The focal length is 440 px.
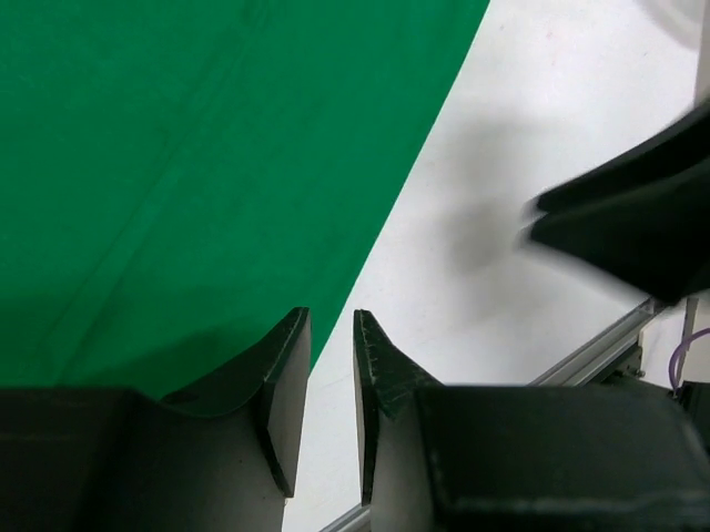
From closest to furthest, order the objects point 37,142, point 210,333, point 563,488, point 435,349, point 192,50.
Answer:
point 563,488 < point 37,142 < point 192,50 < point 210,333 < point 435,349

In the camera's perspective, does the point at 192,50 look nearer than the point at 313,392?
Yes

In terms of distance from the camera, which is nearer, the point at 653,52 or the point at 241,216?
the point at 241,216

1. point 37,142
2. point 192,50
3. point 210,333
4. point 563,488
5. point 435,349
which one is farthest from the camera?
point 435,349

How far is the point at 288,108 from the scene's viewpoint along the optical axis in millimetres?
202

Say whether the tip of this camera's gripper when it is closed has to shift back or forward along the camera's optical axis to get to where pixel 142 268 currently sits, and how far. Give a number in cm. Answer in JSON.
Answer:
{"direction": "forward", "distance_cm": 2.3}

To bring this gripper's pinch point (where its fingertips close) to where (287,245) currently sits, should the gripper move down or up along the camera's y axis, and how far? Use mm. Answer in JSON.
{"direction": "up", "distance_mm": 29}

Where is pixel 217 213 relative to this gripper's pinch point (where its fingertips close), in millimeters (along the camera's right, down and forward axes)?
(-50, -41, 39)

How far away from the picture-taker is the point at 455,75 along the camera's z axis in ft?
0.884

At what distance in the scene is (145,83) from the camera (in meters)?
0.163

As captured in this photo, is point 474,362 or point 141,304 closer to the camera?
point 141,304

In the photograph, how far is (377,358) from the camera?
0.097 m

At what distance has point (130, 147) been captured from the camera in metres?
0.163

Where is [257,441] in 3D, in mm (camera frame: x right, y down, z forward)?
(-15, 29, 72)

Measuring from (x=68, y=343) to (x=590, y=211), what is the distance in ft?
0.811

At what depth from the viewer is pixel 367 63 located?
0.226 metres

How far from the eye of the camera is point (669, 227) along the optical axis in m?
0.208

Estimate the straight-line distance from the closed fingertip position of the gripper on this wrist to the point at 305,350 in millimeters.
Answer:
15

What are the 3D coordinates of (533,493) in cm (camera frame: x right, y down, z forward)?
(1.3, 1.5, 3.0)

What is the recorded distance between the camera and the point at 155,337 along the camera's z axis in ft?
0.592

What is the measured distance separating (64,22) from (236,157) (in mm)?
74

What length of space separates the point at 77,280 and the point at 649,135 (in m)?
0.573

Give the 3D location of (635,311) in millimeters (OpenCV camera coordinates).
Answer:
(372, 54, 556)

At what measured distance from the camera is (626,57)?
0.418 meters

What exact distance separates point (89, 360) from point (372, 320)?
0.375 ft

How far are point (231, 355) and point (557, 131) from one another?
0.317 metres

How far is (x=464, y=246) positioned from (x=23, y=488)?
0.294 meters
